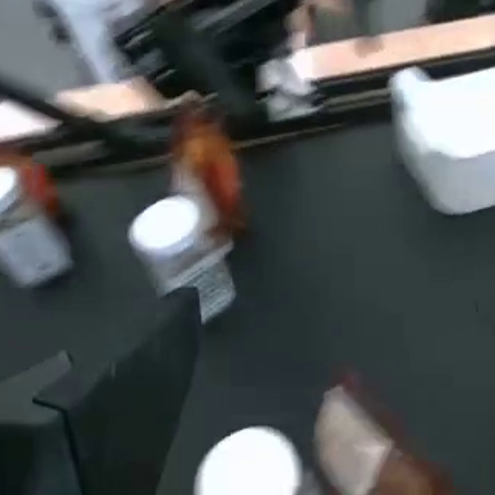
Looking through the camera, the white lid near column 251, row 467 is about 0.241 meters away.
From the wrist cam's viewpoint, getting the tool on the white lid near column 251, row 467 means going down.
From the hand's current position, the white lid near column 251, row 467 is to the left.
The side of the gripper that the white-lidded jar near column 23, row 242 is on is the left.
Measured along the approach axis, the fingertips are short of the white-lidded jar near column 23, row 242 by 0.301 meters.
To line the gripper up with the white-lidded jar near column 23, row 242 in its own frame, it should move 0.255 meters to the left and 0.111 meters down.
